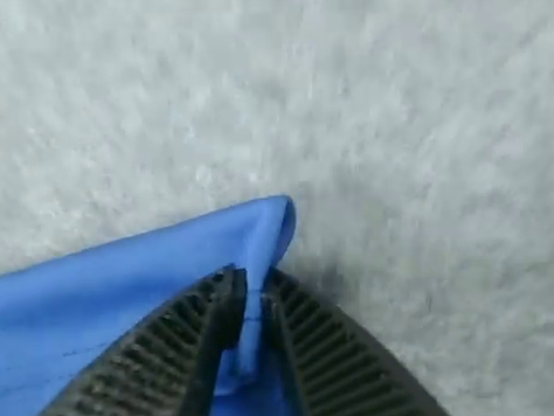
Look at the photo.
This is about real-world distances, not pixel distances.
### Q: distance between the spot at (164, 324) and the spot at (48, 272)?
2.2 inches

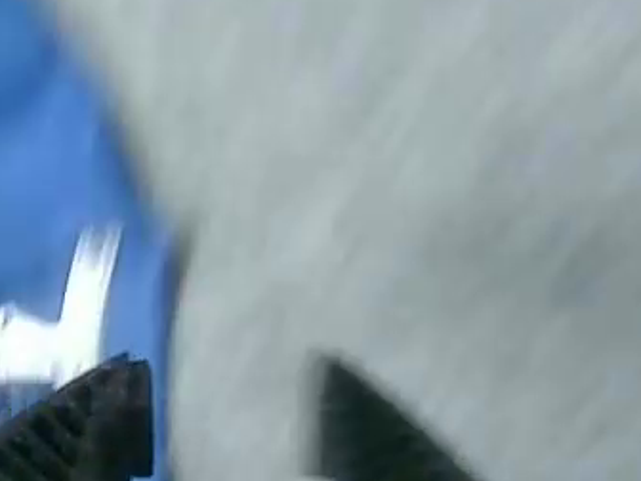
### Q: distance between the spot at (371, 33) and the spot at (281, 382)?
3.0 inches

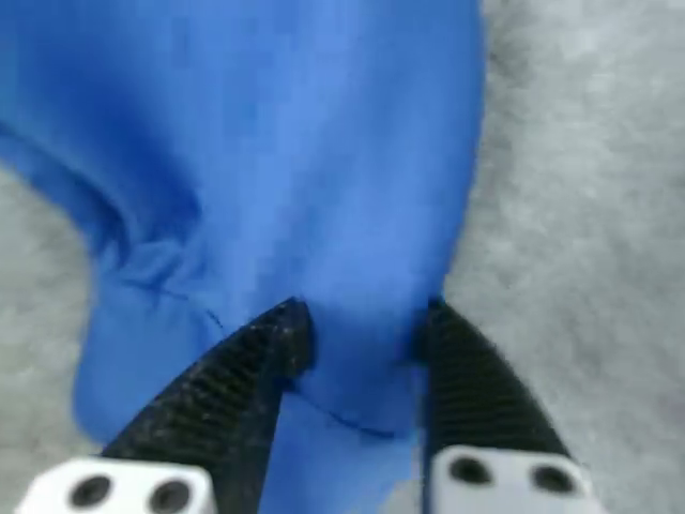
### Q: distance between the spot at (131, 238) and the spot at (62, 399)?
2.5 inches

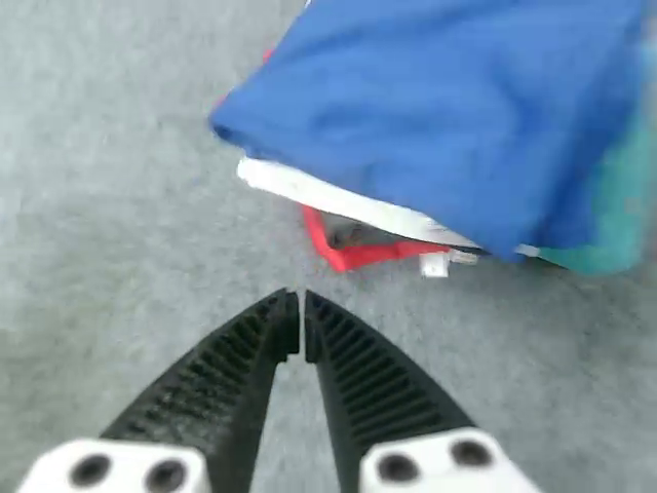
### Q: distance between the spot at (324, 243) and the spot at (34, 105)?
8.5 inches

